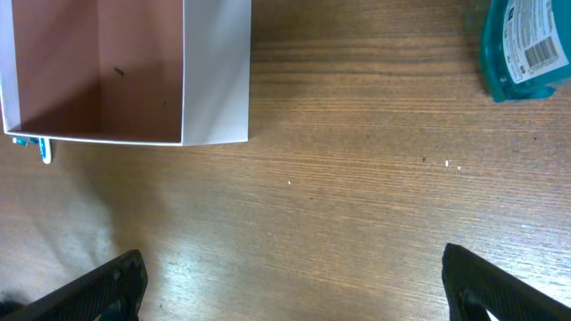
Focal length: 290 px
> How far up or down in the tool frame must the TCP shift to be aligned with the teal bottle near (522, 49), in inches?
up 2.4 inches
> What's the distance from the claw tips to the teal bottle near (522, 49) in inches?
6.3 inches
